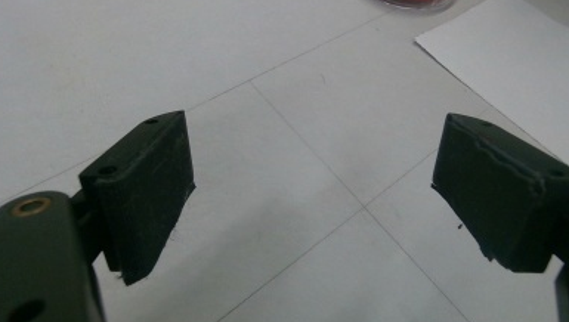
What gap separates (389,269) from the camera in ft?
0.43

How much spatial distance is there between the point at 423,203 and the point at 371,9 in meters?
0.14

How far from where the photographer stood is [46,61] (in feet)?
0.58

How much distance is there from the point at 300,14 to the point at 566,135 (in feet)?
0.56

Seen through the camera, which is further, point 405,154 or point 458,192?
point 405,154

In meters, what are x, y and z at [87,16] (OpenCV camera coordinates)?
(-0.120, -0.088, 0.197)

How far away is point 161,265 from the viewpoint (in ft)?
0.42

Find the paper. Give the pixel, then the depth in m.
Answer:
(526, 65), 0.196 m

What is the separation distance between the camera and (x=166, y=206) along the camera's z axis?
87mm

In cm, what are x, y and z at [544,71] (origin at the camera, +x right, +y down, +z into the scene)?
(16.2, -5.6, 19.4)

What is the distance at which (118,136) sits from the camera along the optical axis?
0.15m

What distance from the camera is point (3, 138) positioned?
0.495ft

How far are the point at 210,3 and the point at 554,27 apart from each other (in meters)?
0.24

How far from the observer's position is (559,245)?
0.07 m

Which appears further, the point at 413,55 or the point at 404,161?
the point at 413,55

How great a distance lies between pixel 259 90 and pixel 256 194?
0.201 ft

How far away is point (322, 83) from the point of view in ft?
0.59

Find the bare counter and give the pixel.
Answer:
[305,206]
